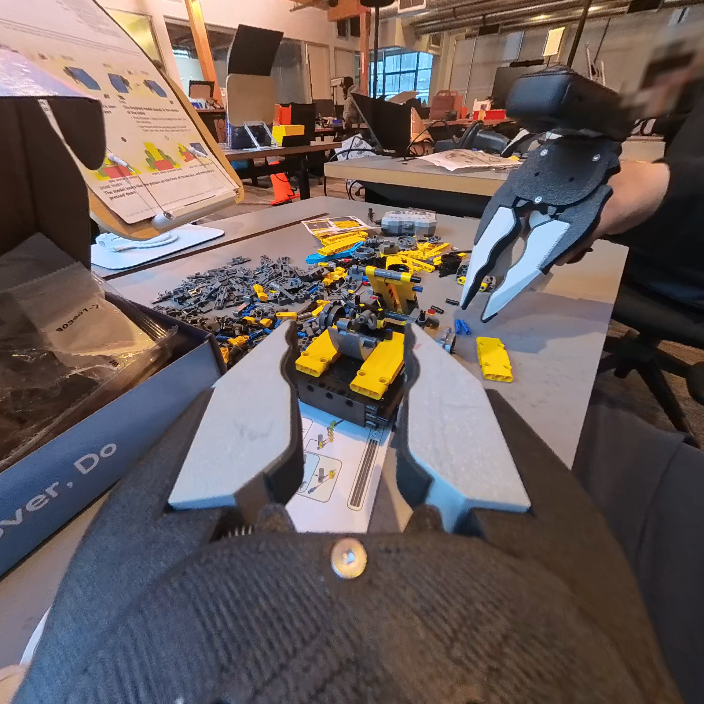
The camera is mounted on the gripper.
Prompt: What's the range from the camera to the spot at <88, 435>? I need it in millimeters. Just the number.
Response: 162

Prompt: How far into the scene is the spot at <52, 312>, counting from the camera? I need it in millimeters. Just the number.
Response: 202

Prompt: Where along the depth axis is the spot at <0, 288>, counting from the camera? I need it in millimeters. Just the number.
Response: 210

